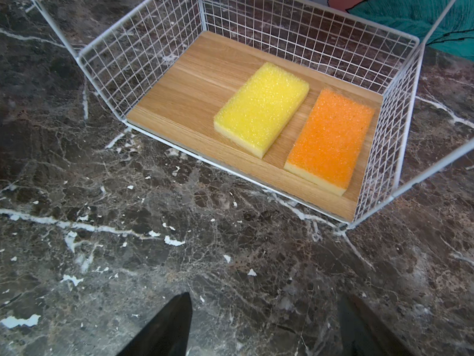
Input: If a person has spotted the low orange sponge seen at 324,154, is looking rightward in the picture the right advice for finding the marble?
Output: no
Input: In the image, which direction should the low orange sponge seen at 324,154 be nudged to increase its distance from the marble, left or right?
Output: right
